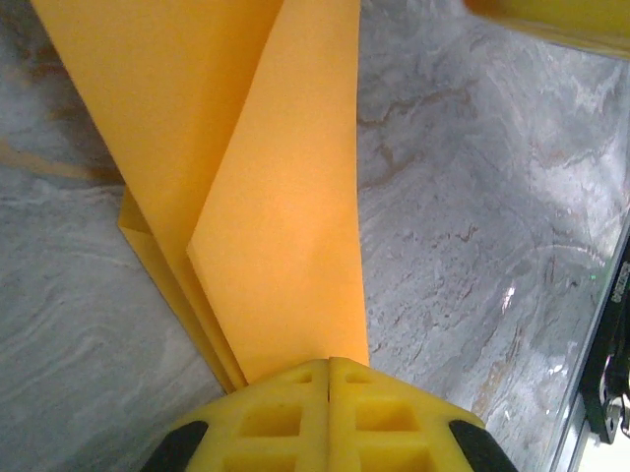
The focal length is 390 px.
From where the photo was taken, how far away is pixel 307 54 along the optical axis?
8.2cm

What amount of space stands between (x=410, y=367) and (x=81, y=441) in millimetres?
91

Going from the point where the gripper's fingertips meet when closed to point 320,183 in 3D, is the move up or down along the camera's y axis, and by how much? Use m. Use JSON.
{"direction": "up", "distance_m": 0.046}

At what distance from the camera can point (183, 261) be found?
0.068m

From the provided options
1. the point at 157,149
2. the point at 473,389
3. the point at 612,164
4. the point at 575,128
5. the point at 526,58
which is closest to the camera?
the point at 157,149

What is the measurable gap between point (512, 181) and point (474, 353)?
0.246 ft

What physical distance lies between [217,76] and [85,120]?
0.90 inches

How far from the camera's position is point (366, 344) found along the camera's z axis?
4.12 inches

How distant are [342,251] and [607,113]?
27.2cm

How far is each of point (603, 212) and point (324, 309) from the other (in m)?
0.267

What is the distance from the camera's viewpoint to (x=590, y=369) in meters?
0.251

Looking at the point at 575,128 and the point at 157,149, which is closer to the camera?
the point at 157,149

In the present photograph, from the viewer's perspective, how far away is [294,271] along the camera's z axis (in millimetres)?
80

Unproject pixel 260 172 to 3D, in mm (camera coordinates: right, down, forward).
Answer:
(-11, -12, 73)

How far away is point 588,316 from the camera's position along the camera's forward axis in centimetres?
25.2

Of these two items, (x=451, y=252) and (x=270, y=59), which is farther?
(x=451, y=252)

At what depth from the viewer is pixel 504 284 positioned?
16.5cm

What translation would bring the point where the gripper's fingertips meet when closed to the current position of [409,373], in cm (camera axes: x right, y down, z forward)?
(2.7, 0.8, 2.9)

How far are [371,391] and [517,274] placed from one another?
0.130 metres

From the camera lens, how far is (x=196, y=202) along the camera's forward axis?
6.9cm

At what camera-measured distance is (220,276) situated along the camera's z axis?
0.071m

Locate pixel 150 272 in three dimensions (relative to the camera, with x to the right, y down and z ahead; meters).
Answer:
(-0.030, 0.006, 0.068)

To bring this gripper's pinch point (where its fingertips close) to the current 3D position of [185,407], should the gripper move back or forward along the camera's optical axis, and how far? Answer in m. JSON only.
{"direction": "back", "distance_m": 0.019}

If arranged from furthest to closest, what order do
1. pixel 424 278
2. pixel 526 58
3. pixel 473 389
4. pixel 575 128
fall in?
pixel 575 128 > pixel 526 58 > pixel 473 389 > pixel 424 278

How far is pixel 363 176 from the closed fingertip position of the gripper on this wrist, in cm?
5.4

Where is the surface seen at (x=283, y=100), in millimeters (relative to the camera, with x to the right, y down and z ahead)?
(-7, -27, 76)

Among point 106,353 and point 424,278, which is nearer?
point 106,353
